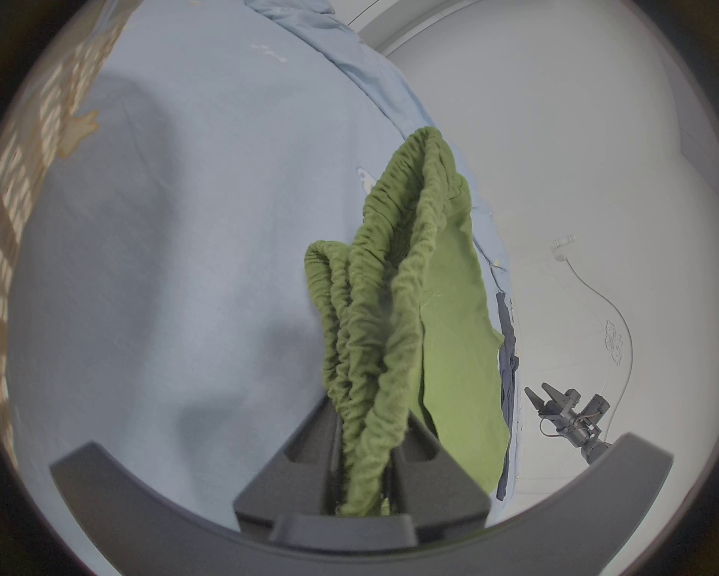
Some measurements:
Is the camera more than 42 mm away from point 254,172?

yes

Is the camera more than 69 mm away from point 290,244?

yes

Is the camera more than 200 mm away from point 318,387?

no

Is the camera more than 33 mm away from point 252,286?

yes

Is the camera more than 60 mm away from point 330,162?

yes

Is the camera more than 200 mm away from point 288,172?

no

